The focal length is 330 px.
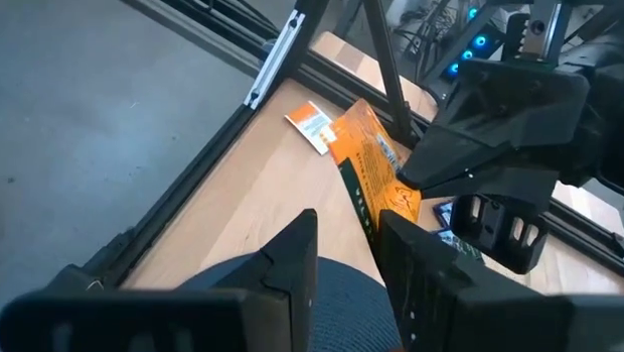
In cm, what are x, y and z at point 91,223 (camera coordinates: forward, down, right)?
(113.7, 16.7, -77.9)

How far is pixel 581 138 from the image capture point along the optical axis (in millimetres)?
156

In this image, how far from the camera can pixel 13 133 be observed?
1.202 m

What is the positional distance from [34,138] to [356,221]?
1.372m

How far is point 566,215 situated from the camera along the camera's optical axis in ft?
1.991

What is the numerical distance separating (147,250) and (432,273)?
0.329 metres

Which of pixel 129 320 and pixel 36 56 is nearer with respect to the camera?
pixel 129 320

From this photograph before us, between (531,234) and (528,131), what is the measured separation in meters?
0.091

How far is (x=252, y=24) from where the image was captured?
0.566 metres

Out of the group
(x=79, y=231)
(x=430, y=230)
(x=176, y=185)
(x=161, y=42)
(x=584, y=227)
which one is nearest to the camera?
(x=176, y=185)

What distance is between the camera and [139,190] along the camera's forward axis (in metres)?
1.259

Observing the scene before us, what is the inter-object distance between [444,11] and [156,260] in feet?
7.949

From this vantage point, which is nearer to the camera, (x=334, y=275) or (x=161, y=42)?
(x=334, y=275)

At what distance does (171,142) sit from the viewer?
142.4 centimetres

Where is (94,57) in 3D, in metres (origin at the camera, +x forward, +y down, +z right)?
(1.518, -0.553, -1.024)

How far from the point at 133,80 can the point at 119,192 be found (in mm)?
611

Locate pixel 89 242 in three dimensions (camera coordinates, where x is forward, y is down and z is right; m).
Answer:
(1.104, 0.228, -0.764)

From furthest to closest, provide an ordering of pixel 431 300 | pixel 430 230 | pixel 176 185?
1. pixel 430 230
2. pixel 176 185
3. pixel 431 300

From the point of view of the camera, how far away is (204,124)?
1.542 meters

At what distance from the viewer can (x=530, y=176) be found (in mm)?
156

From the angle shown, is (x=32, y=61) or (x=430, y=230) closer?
(x=430, y=230)

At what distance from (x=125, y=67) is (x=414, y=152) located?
1.776 meters

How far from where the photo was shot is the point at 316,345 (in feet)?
1.096
